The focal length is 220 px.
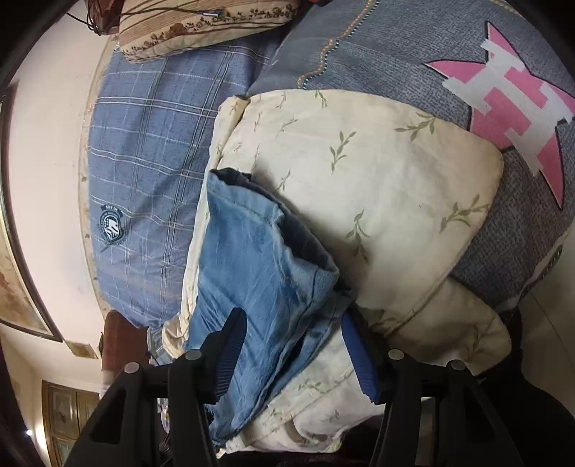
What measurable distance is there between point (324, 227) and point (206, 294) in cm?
16.7

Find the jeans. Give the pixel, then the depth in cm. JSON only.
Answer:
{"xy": [259, 259], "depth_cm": 16.2}

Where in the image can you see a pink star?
[510,93]

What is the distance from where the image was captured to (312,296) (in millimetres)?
102

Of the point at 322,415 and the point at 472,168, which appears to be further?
the point at 322,415

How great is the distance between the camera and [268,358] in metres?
0.13

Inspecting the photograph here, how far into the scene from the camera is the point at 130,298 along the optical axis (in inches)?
27.76

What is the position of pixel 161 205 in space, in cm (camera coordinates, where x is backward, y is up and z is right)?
(-50.2, 12.7, -34.3)

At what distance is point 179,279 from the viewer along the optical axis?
0.65 meters

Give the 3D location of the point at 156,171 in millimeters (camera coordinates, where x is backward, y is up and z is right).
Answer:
(-447, 204, -335)

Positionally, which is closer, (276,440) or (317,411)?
(317,411)

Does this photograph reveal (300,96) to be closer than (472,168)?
No

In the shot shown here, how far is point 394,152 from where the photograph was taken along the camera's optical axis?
0.09 metres

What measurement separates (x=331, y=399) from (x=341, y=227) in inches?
4.35

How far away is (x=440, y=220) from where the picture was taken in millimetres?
77

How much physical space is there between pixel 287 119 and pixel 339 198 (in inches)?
3.94

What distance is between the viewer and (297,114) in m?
0.15

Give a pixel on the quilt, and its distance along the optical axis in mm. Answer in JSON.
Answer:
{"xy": [377, 187], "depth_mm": 96}

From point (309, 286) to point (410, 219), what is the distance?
0.181 feet

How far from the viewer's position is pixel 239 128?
0.876 feet
